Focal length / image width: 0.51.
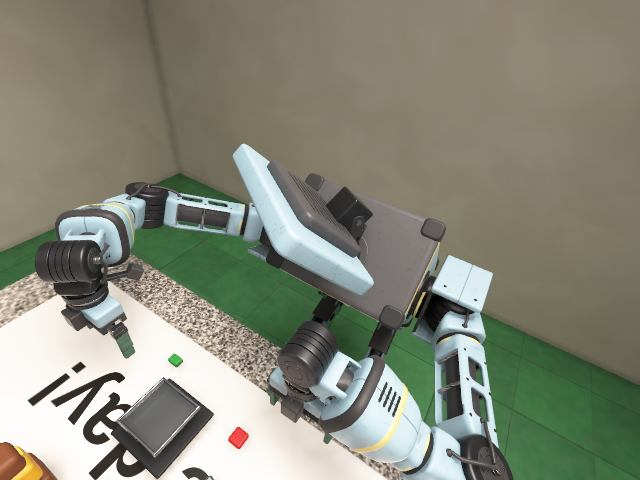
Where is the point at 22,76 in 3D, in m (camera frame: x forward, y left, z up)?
(1.733, 1.539, 0.846)

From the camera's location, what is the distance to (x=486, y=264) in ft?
5.77

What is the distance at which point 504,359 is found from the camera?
5.565 ft

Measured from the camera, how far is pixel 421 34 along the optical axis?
139.4 cm

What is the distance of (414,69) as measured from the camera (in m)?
1.47

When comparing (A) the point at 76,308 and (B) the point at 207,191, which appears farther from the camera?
(B) the point at 207,191

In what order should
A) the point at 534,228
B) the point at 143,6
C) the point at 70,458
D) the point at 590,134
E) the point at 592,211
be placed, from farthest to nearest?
the point at 143,6 → the point at 534,228 → the point at 592,211 → the point at 590,134 → the point at 70,458

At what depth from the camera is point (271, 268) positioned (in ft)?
6.73

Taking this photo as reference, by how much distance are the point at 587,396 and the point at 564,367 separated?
149 mm

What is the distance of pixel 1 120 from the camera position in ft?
5.68

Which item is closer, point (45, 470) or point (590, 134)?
point (45, 470)

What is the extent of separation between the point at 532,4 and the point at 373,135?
78.3cm

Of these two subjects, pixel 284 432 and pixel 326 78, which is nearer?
pixel 284 432

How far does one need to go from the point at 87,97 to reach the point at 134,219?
1.82 meters

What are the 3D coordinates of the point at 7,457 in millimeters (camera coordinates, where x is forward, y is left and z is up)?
(470, 438, -305)

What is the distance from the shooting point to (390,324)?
26.69 inches

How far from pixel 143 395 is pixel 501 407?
1.51m

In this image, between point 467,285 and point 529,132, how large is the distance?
3.290 feet

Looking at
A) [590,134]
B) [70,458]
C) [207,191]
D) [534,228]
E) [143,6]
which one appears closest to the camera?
[70,458]

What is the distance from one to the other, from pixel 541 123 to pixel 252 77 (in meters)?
1.50

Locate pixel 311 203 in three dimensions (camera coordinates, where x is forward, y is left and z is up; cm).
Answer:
(57.3, 1.5, 6.2)

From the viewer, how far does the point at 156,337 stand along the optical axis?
0.78 meters

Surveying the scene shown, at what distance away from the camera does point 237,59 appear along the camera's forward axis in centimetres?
194.6
